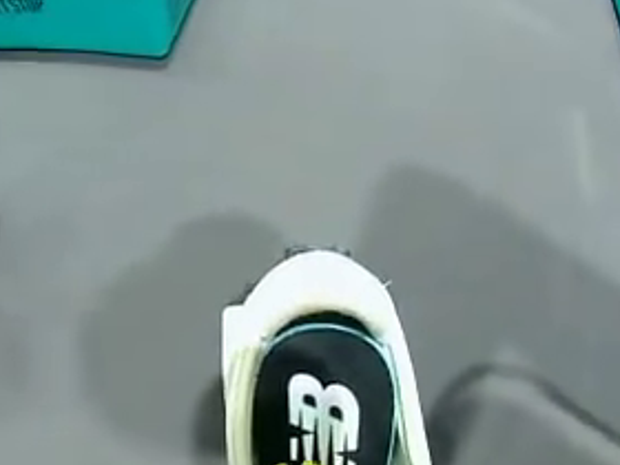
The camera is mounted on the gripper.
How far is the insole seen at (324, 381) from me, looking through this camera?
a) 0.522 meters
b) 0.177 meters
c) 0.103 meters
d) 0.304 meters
b) 0.177 meters
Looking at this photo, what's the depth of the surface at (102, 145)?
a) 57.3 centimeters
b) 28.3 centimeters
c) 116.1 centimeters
b) 28.3 centimeters
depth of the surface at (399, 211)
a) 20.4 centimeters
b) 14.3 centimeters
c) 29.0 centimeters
c) 29.0 centimeters
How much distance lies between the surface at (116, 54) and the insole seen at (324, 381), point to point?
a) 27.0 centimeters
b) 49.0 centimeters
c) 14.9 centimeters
a) 27.0 centimeters
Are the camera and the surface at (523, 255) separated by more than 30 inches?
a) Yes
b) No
b) No
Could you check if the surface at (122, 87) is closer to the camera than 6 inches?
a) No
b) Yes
a) No
